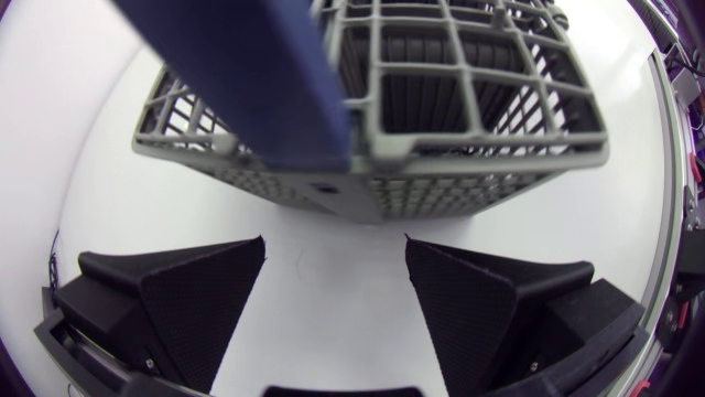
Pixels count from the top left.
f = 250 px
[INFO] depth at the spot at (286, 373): 0.142 m
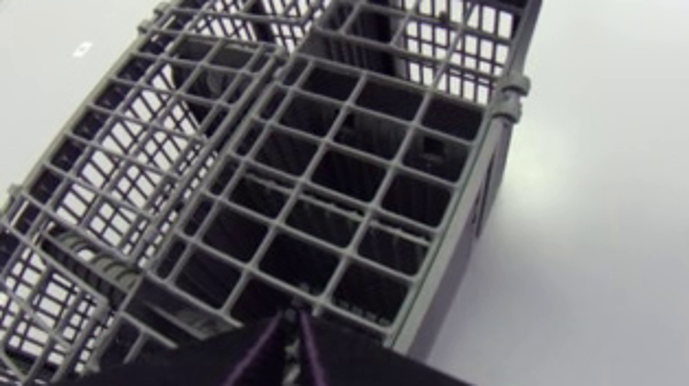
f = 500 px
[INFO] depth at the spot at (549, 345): 0.218 m
